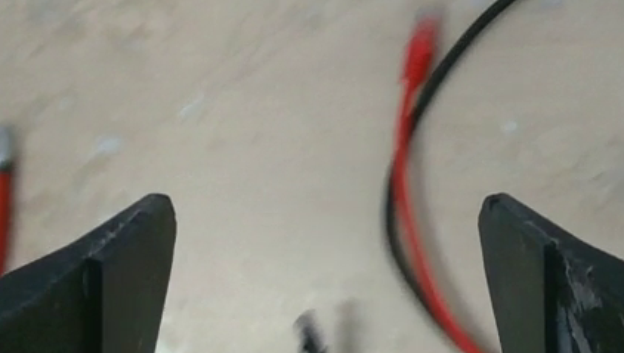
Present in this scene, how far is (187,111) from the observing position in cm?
40.7

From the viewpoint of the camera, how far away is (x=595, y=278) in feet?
0.304

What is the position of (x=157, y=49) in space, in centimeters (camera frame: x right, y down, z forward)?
(-10.1, -8.4, 42.0)

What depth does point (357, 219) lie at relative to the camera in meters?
0.358

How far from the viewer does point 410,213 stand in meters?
0.342

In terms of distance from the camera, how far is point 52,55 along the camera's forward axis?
0.455 meters

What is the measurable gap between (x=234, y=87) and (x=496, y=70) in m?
0.157

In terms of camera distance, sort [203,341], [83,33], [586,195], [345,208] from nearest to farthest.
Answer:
1. [586,195]
2. [345,208]
3. [203,341]
4. [83,33]

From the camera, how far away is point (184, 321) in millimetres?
396

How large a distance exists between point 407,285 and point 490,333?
0.048 meters

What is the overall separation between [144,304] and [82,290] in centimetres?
3.2

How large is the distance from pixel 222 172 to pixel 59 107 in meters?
0.140

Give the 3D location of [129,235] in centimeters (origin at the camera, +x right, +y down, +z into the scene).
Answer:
(-3.3, 1.0, 11.7)

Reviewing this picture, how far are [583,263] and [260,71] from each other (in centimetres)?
30.9

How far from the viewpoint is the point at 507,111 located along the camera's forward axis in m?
0.330

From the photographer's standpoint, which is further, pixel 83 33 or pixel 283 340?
pixel 83 33

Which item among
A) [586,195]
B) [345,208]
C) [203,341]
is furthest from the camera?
[203,341]

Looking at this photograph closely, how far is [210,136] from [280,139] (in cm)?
4.8

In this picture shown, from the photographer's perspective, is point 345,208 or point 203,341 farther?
point 203,341

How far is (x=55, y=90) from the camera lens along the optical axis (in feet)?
1.479

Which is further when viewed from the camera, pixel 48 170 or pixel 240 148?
pixel 48 170

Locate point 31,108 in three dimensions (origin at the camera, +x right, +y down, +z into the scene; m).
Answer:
(-0.198, -0.049, 0.458)

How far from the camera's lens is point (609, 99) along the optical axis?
31.1cm
